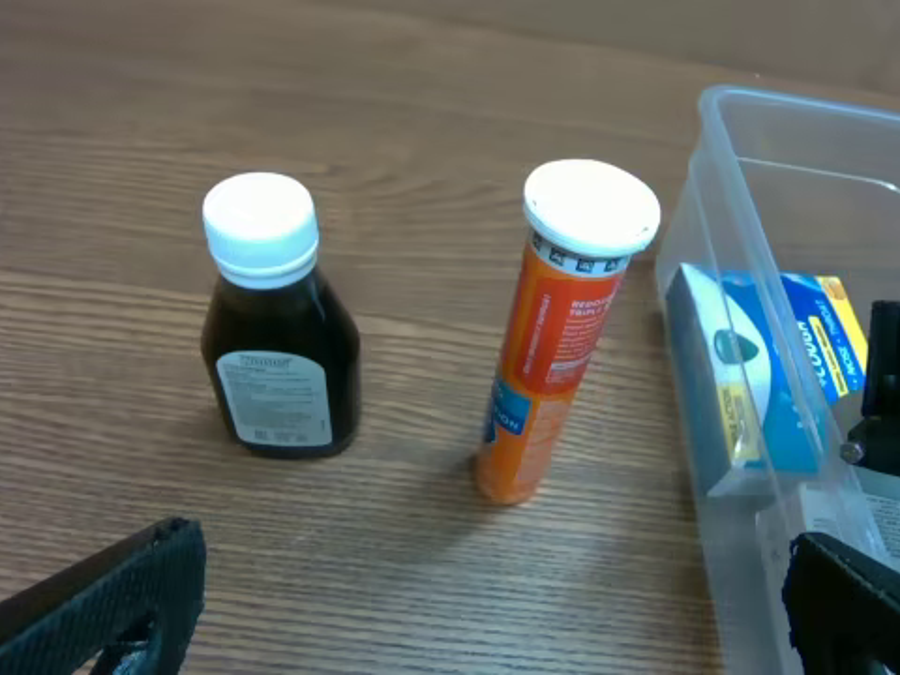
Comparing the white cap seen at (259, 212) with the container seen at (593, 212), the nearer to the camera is the container.
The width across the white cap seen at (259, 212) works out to 29 mm.
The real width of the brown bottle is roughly 43 mm.
